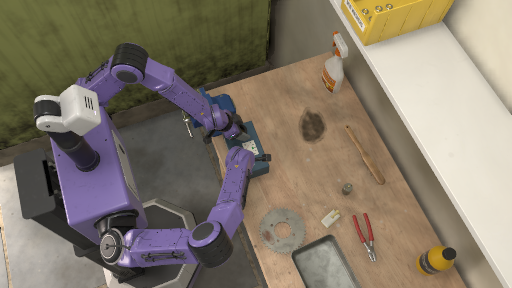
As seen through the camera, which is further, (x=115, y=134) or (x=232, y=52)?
(x=232, y=52)

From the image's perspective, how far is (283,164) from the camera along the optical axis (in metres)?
1.650

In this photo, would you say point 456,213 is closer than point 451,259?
No

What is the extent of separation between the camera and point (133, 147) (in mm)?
2642

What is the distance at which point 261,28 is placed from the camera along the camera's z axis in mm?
2369

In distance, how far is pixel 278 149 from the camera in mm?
1676

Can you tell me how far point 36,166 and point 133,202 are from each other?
0.293m

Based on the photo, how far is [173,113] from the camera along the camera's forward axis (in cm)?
274.7

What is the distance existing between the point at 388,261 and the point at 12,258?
198.2 centimetres

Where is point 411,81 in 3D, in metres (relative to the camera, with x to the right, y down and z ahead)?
(0.382, -0.153, 1.065)

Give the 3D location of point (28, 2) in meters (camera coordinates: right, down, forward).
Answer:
(-0.887, -0.552, 1.693)

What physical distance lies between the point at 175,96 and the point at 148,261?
47.6cm

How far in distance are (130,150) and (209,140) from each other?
1.277 metres

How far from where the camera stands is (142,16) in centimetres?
197.4

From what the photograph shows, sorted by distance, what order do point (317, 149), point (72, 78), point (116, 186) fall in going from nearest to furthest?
point (116, 186) → point (317, 149) → point (72, 78)

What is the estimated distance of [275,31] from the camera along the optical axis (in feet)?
8.538

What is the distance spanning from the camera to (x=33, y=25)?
1.795 meters

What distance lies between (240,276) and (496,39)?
5.739ft

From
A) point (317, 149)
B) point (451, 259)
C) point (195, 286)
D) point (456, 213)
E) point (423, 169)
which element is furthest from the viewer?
point (195, 286)

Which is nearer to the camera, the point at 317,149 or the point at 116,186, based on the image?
the point at 116,186

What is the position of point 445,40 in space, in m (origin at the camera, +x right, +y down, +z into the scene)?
(0.489, -0.267, 1.120)

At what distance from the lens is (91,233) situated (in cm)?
124.9

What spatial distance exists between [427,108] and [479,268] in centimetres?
65.9
